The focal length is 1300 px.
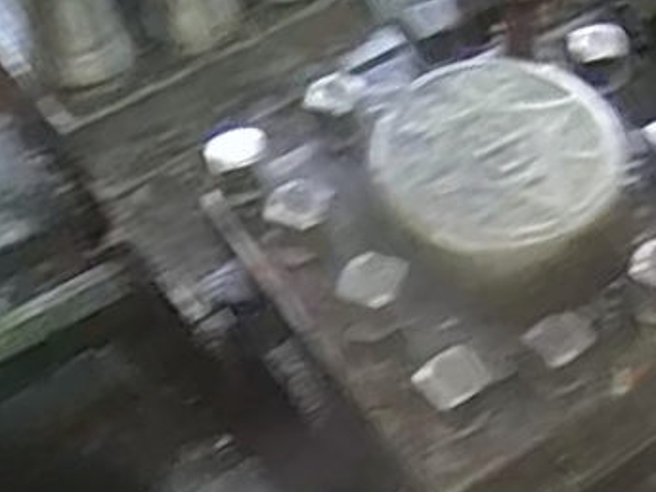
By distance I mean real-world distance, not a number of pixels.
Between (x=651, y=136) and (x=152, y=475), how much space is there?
0.39 meters

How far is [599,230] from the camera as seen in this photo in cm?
40.9

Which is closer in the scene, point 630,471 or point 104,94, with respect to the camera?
point 630,471

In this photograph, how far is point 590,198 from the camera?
0.41 metres

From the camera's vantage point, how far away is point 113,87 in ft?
2.20

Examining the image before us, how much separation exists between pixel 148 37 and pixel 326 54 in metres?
0.10

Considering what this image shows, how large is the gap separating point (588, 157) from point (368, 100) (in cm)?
9.3

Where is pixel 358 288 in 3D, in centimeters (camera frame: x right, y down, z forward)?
(1.0, 1.3, 39.8)

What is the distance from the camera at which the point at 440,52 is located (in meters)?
0.48

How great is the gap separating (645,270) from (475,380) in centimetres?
7.4

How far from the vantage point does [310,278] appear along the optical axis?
1.456 ft

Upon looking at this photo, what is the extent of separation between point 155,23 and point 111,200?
0.305 ft

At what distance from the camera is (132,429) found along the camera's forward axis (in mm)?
732

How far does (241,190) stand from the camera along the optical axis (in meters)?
0.47

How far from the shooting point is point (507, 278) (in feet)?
1.34

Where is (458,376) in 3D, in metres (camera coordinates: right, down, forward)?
(0.038, 0.038, 0.374)

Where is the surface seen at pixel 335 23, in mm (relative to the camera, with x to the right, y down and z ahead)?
(5, -121, 711)

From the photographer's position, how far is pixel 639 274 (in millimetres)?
409

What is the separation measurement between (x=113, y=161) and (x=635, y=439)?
30.8 cm
